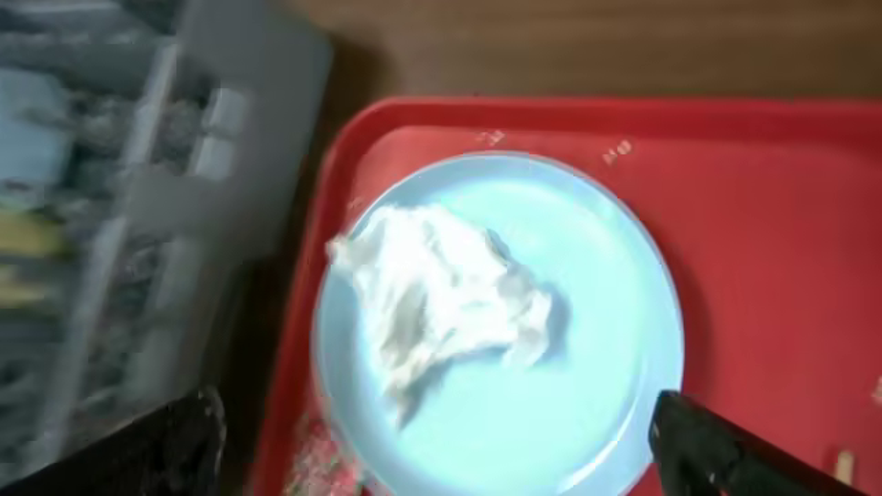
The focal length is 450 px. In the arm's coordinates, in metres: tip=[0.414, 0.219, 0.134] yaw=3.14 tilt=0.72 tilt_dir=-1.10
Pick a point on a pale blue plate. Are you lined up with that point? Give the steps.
Pale blue plate: at (534, 431)
Spot straight below the gripper: (541, 370)
Error right in the picture ~ -0.005 m
Error up in the picture ~ -0.030 m
Picture right, in the arm's axes = (cos(yaw), sin(yaw)) = (cos(3.14), sin(3.14)) = (-1.000, 0.002)
Picture up, in the arm's axes = (-sin(yaw), cos(yaw)) = (-0.002, -1.000)
Move = error right * picture right + error up * picture up = -0.005 * (-1.000, 0.002) + (-0.030) * (-0.002, -1.000) = (0.005, 0.030) m
Goal = tip + move = (0.414, 0.219) + (0.005, 0.030) = (0.419, 0.249) m
Length of the move = sqrt(0.005**2 + 0.030**2) = 0.030 m
Lined up (within 0.02 m)? 0.030 >= 0.02, so no
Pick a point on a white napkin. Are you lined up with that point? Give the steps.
White napkin: at (455, 303)
Spot straight below the gripper: (541, 370)
Error right in the picture ~ -0.046 m
Error up in the picture ~ 0.034 m
Picture right, in the arm's axes = (cos(yaw), sin(yaw)) = (cos(3.14), sin(3.14)) = (-1.000, 0.002)
Picture up, in the arm's axes = (-sin(yaw), cos(yaw)) = (-0.002, -1.000)
Move = error right * picture right + error up * picture up = -0.046 * (-1.000, 0.002) + 0.034 * (-0.002, -1.000) = (0.046, -0.034) m
Goal = tip + move = (0.414, 0.219) + (0.046, -0.034) = (0.460, 0.185) m
Length of the move = sqrt(0.046**2 + (-0.034)**2) = 0.057 m
Lined up (within 0.02 m)? 0.057 >= 0.02, so no
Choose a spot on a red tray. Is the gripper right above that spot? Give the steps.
Red tray: at (746, 178)
Spot straight below the gripper: (541, 370)
Error right in the picture ~ 0.096 m
Error up in the picture ~ 0.087 m
Picture right, in the arm's axes = (cos(yaw), sin(yaw)) = (cos(3.14), sin(3.14)) = (-1.000, 0.002)
Picture up, in the arm's axes = (-sin(yaw), cos(yaw)) = (-0.002, -1.000)
Move = error right * picture right + error up * picture up = 0.096 * (-1.000, 0.002) + 0.087 * (-0.002, -1.000) = (-0.096, -0.087) m
Goal = tip + move = (0.414, 0.219) + (-0.096, -0.087) = (0.318, 0.132) m
Length of the move = sqrt((-0.096)**2 + (-0.087)**2) = 0.130 m
Lined up (within 0.02 m)? 0.130 >= 0.02, so no
